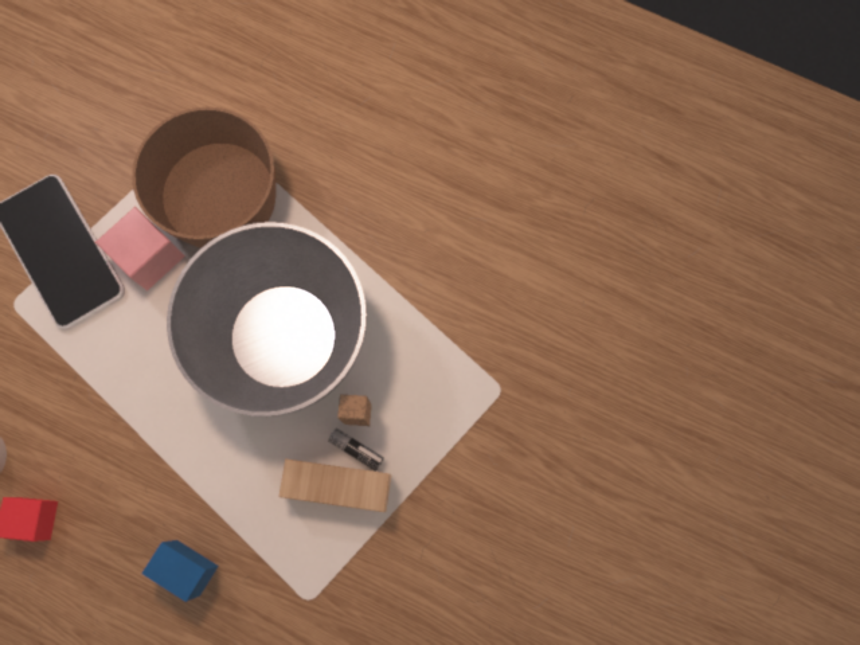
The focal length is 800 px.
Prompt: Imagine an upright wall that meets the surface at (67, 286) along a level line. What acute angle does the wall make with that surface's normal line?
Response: approximately 0 degrees

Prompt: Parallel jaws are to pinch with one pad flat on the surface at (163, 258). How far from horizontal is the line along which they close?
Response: approximately 1 degree

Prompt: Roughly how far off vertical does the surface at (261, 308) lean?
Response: approximately 90 degrees

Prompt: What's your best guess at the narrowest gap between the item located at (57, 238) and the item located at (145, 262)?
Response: approximately 0.2 in

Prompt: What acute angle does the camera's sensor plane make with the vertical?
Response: approximately 77 degrees

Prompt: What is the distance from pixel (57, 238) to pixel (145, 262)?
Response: approximately 4.3 in

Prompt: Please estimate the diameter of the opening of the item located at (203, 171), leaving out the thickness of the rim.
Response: approximately 4.7 in

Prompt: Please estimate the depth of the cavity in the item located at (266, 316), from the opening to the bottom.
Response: approximately 3.1 in

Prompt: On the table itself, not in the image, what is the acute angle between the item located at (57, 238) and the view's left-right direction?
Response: approximately 57 degrees

